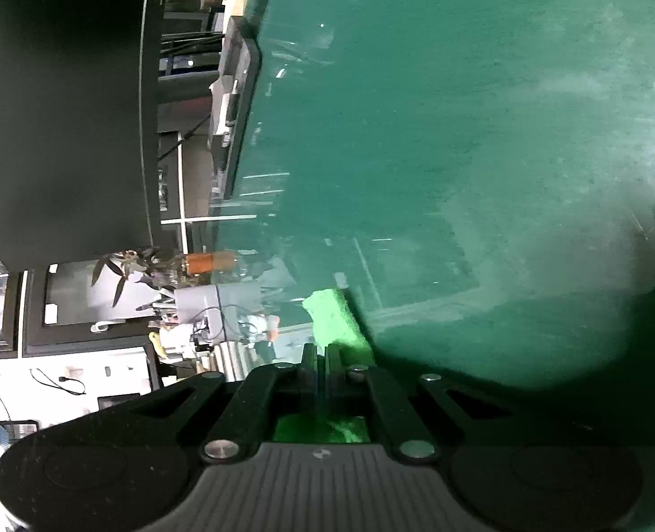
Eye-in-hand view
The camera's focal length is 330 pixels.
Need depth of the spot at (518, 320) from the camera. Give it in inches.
3.4 inches.
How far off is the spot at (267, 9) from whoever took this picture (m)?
0.266 meters.
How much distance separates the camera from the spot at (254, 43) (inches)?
11.5 inches.
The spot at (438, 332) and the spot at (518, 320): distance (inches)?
1.4 inches.
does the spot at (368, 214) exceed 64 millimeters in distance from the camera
Yes.
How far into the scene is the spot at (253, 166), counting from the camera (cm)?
33.1 centimeters.
